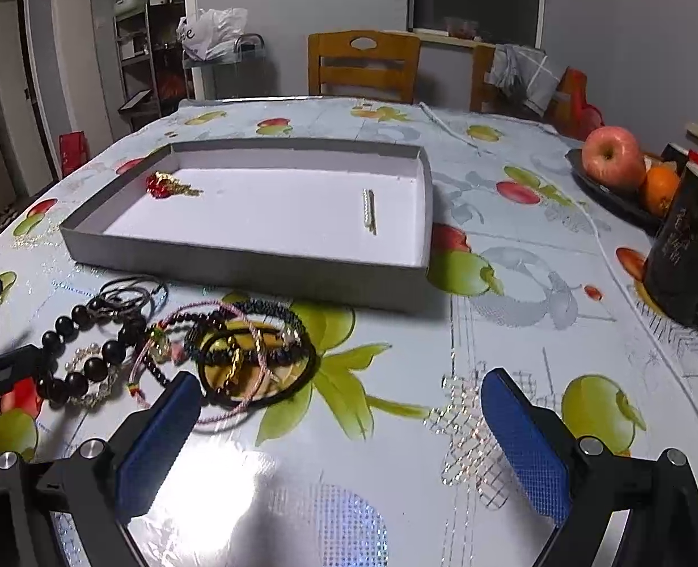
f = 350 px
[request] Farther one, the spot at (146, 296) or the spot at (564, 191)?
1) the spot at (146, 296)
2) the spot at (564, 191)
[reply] 2) the spot at (564, 191)
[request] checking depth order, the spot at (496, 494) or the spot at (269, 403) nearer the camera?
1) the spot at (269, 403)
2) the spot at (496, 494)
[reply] 2) the spot at (496, 494)
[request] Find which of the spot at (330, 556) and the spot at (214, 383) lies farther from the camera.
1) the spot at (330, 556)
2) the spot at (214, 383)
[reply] 2) the spot at (214, 383)
